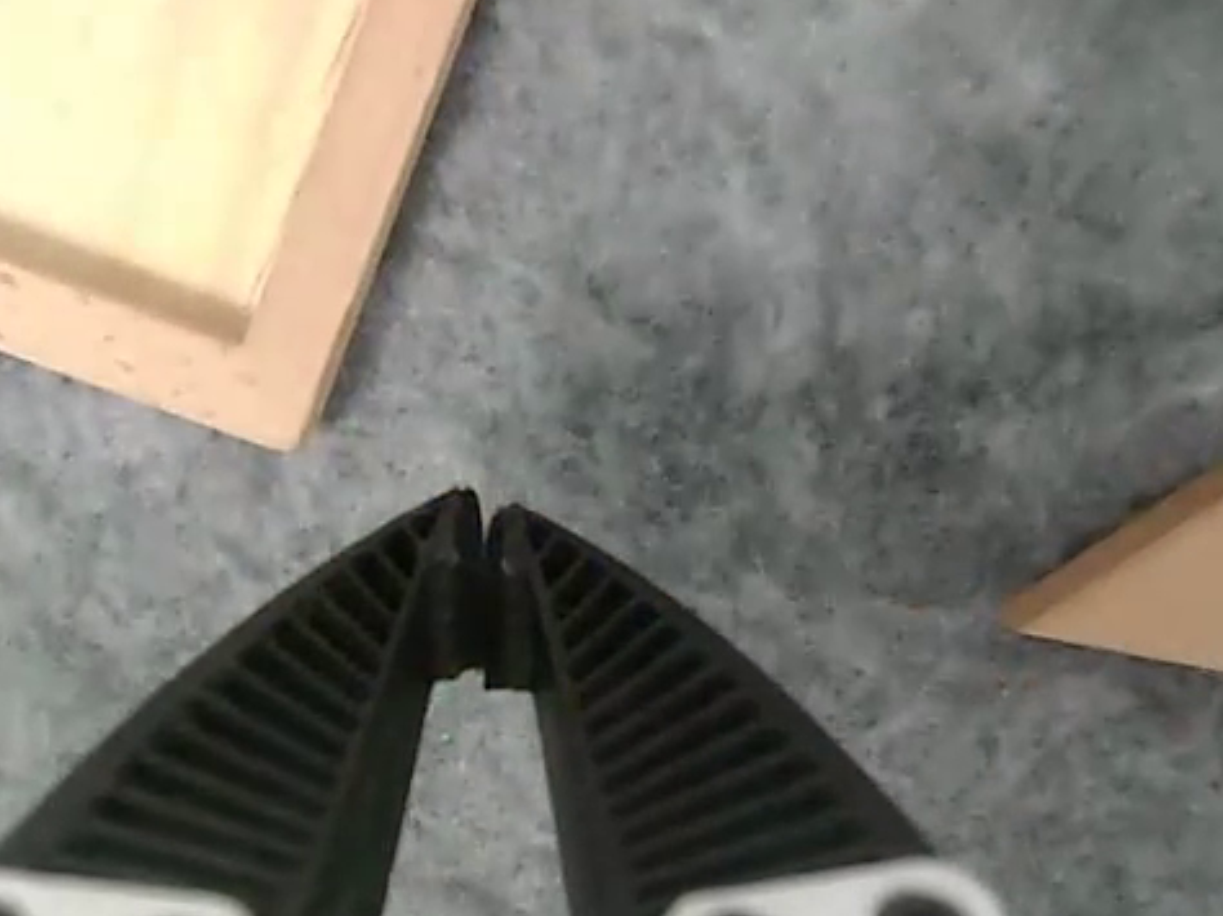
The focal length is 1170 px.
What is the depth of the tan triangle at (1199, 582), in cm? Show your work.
Physical size ≈ 2.3 cm
Edge pixels: (1184, 664), (1222, 469)
Apparent size = √((1222 - 1184)² + (664 - 469)²) = 199 px
Depth = focal length · physical size / apparent size = 1170 · 2.3 / 199 = 13.5 cm
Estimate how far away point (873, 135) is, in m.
0.138
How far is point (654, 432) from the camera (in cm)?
14.1
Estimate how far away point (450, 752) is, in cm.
14.4
